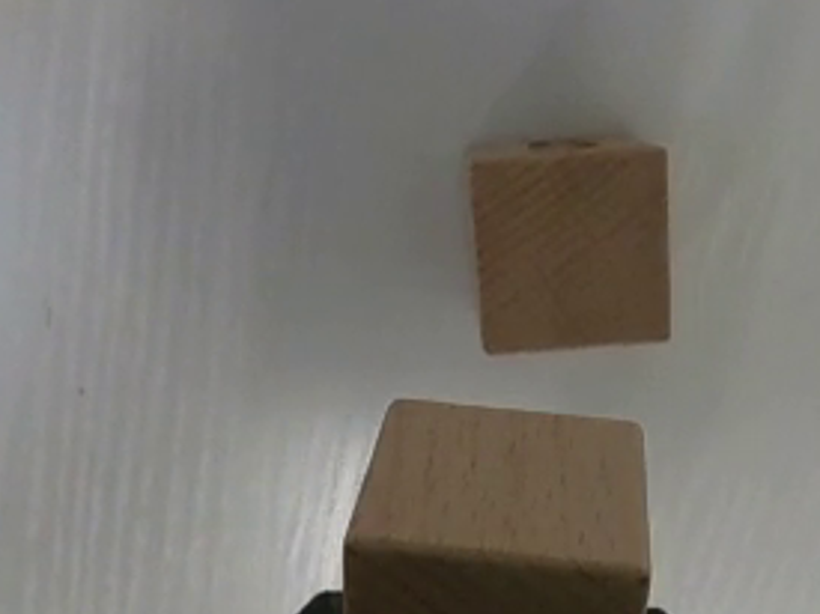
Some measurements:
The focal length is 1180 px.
Suppose the loose cube located at 571,248 gets nudged to the right in the picture; would it end up more centred?
A: yes
B: no
=> B
Suppose a toy car drives from the loose cube located at 571,248 straight to the photo's left side. Does it have to cross the middle of the photo?
A: yes
B: no
=> A
